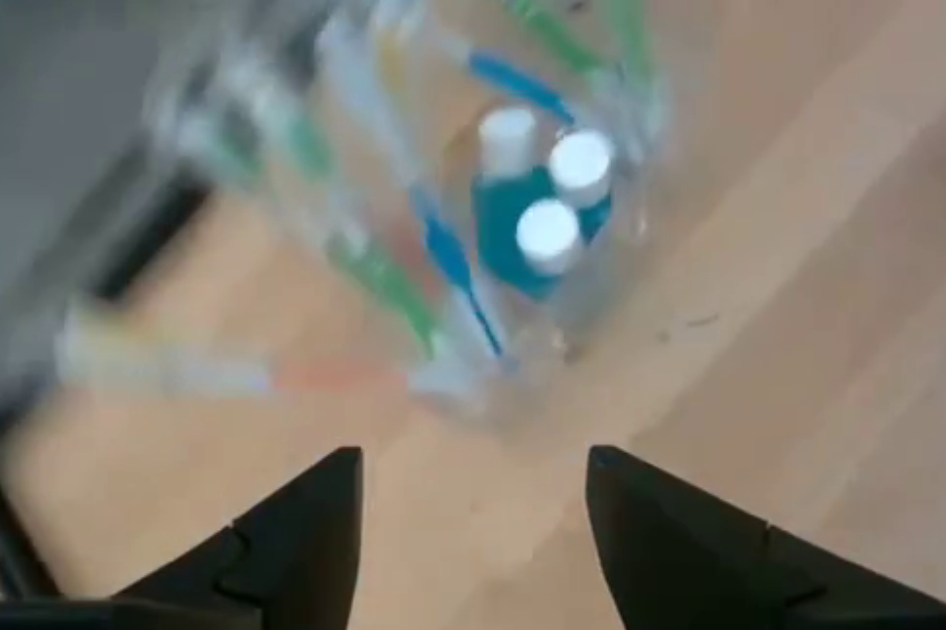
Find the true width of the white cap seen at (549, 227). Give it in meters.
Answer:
0.026m
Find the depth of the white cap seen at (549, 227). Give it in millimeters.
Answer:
233mm
